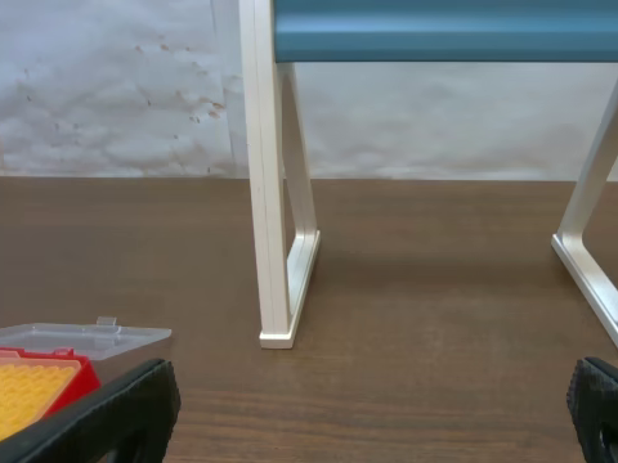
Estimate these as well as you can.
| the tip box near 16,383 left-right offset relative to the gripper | 7.9 in left. |
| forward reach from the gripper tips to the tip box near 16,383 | 3.5 in. |
